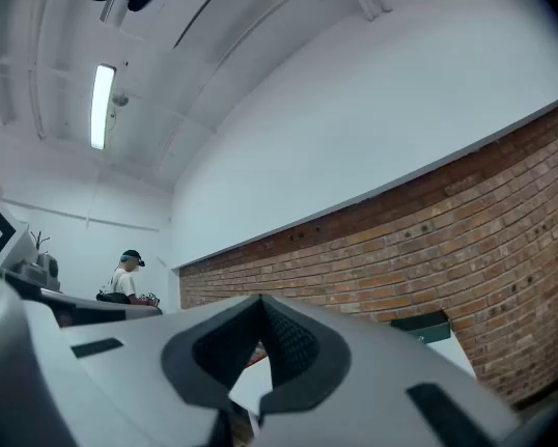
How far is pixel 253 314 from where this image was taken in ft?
0.31

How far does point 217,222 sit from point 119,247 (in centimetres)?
213.2

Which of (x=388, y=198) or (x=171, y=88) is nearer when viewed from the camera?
(x=388, y=198)

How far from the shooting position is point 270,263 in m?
1.15

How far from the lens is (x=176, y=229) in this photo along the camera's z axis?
2296mm

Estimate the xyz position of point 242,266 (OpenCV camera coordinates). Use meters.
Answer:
(-0.319, 0.378, 1.330)

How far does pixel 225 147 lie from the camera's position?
1623 millimetres

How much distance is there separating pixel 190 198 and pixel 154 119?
132.2 cm

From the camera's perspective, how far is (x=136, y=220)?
2.19 metres

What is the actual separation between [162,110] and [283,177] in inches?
82.54

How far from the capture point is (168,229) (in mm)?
2599

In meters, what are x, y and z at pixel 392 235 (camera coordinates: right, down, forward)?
(0.562, 0.064, 0.701)

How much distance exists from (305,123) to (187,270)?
2.40 meters

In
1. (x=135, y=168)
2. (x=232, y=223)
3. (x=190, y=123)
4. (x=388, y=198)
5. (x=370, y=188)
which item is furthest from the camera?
(x=135, y=168)

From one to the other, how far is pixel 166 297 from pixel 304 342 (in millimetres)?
3077

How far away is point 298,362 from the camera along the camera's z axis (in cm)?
6.7

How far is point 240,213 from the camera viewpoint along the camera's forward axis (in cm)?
123.8

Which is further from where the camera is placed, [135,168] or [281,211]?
[135,168]

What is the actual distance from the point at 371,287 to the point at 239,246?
1.00m

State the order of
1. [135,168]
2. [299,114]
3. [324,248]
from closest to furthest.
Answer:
1. [324,248]
2. [299,114]
3. [135,168]

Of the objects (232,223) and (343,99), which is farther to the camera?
(232,223)

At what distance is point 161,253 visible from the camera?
7.709 ft

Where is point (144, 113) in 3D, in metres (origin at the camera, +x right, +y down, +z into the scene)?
(-1.837, -1.552, 1.433)
